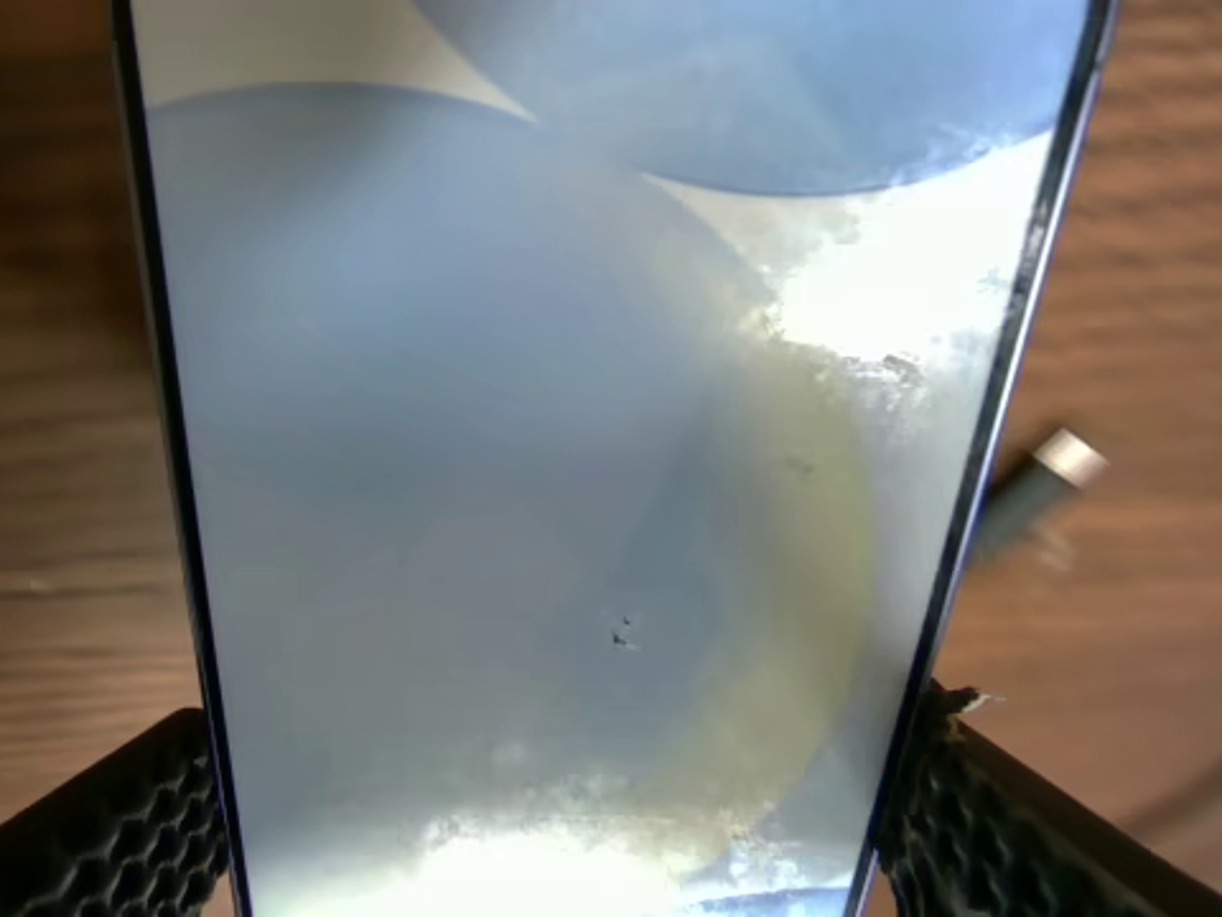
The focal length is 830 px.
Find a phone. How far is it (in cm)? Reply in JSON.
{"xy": [596, 255], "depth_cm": 6.4}
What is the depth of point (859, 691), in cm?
8.2
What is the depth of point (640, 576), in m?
0.076
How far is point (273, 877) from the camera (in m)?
0.093
